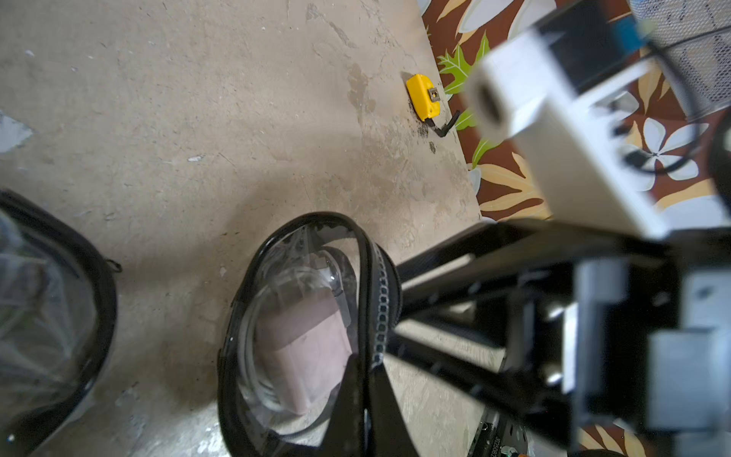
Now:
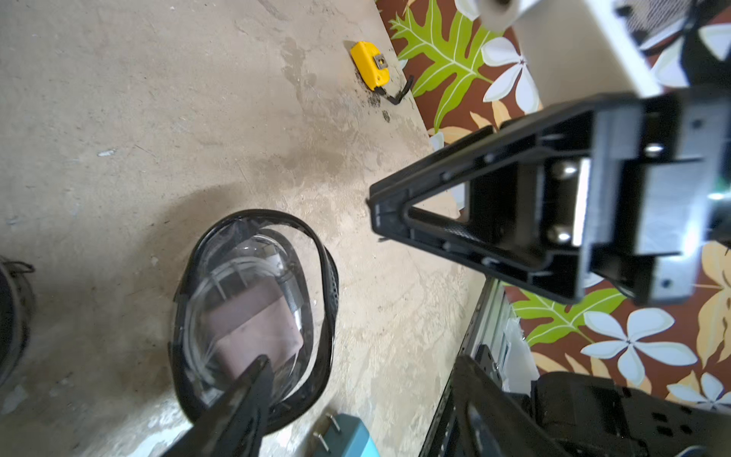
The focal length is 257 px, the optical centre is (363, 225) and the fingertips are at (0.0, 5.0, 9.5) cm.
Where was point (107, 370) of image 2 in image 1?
[169, 383]
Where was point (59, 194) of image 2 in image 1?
[151, 194]
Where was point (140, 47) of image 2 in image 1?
[234, 61]
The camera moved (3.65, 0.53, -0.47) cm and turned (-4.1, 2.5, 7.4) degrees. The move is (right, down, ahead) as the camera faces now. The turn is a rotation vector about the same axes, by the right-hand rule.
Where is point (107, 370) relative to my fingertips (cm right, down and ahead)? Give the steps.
Match in image 1: (169, 383)
Lens distortion: small
Without the rotation = (169, 383) rotated by (4.1, -2.5, -7.4) degrees = (181, 387)
Parallax in x = 181 - 107 = 74 px
Pixels from centre = 181 - 363 = -182 px
Depth = (focal length × move right - pixels from centre × move ahead) / parallax = (257 × 3.65 - (-182) × (-0.47)) / 74 = (938.05 - 85.54) / 74 = 852.51 / 74 = 11.5 cm
Right of the camera ≈ -11.5 cm
Down from the camera ≈ 6.1 cm
From the fingertips = (right, down, depth) - fingertips = (-11.5, 6.1, 11.5) - (0.0, 5.0, 9.5) = (-11.5, 1.1, 2.0) cm
Between the fingers? no
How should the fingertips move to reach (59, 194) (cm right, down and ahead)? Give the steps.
Match in image 1: (151, 194)
Lens distortion: small
Without the rotation = (151, 194) rotated by (4.1, -2.5, -7.4) degrees = (126, 203)
Parallax in x = 126 - 59 = 67 px
Pixels from centre = 126 - 363 = -237 px
Depth = (focal length × move right - pixels from centre × move ahead) / parallax = (257 × 3.65 - (-237) × (-0.47)) / 67 = (938.05 - 111.39) / 67 = 826.66 / 67 = 12.3 cm
Right of the camera = (x - centre x) × depth / focal length = (59 - 363) × 12.3 / 257 = -14.5 cm
Down from the camera = (y - centre y) × depth / focal length = (194 - 225) × 12.3 / 257 = -1.5 cm
From the fingertips = (right, down, depth) - fingertips = (-14.5, -1.5, 12.3) - (0.0, 5.0, 9.5) = (-14.5, -6.5, 2.8) cm
Between the fingers? no
